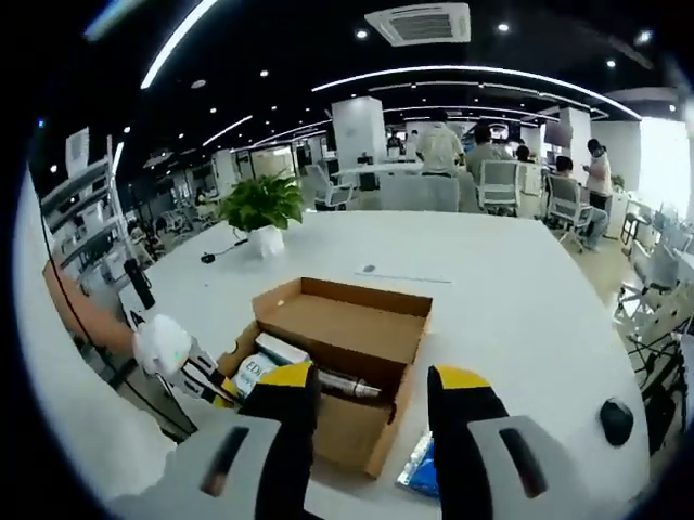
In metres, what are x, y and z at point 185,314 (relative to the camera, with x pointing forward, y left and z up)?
(0.589, 0.596, -0.166)

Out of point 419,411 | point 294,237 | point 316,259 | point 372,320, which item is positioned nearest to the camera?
point 419,411

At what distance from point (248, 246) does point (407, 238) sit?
739 millimetres

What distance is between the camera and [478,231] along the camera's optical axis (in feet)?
2.654

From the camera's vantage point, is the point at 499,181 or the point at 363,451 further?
the point at 499,181

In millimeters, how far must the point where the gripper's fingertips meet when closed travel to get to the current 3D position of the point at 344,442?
249

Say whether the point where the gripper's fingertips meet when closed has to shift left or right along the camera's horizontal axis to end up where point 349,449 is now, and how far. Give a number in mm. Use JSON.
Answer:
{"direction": "left", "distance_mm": 30}

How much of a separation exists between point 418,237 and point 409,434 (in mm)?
675

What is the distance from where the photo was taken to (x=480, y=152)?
2010 millimetres

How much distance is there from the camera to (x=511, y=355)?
0.338 metres

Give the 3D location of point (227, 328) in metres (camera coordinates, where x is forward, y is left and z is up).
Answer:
(0.520, 0.363, -0.170)

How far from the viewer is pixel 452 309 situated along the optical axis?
0.480 m

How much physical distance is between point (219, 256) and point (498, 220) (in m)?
1.334

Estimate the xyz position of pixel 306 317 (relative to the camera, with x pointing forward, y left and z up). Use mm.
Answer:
(415, 105, -99)

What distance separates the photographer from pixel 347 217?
1.133 meters

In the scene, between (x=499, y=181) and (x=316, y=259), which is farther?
(x=499, y=181)

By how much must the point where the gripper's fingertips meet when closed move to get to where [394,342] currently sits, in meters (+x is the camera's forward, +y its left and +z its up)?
(0.209, -0.038, -0.064)

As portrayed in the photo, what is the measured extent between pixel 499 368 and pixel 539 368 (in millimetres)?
86

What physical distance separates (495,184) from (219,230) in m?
2.625

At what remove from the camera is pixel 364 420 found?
0.961ft

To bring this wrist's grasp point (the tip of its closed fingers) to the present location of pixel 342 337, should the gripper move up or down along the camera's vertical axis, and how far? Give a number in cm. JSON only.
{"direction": "down", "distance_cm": 6.0}

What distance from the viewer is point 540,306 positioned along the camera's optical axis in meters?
0.420

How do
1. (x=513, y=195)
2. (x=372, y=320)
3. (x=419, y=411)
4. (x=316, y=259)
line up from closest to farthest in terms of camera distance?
(x=419, y=411) < (x=372, y=320) < (x=316, y=259) < (x=513, y=195)

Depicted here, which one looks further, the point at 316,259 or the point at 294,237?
the point at 294,237

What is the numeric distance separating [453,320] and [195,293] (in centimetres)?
87.3

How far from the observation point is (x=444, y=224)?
0.900 metres

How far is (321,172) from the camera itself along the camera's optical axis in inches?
107.52
